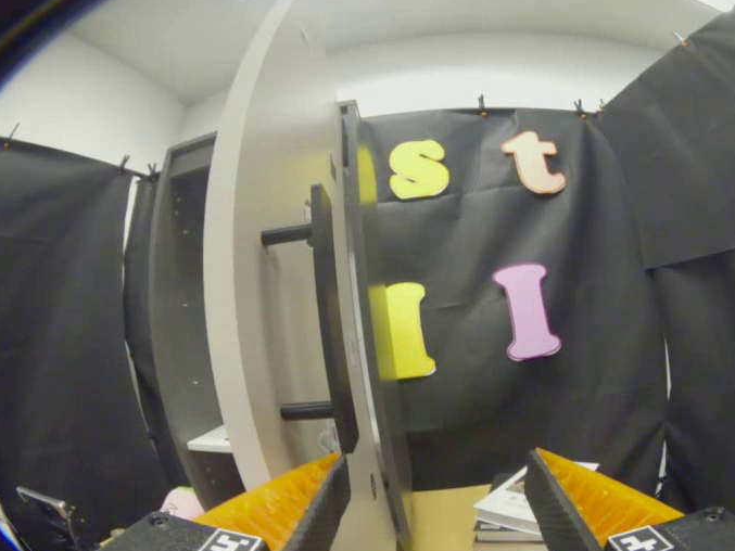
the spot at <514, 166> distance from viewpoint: 101.6 cm.
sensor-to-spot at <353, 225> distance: 51.2 cm.
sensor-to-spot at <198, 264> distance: 68.5 cm.
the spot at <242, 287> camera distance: 14.5 cm.
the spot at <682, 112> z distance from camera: 54.0 cm.
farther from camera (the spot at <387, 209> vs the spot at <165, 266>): The spot at <387, 209>.
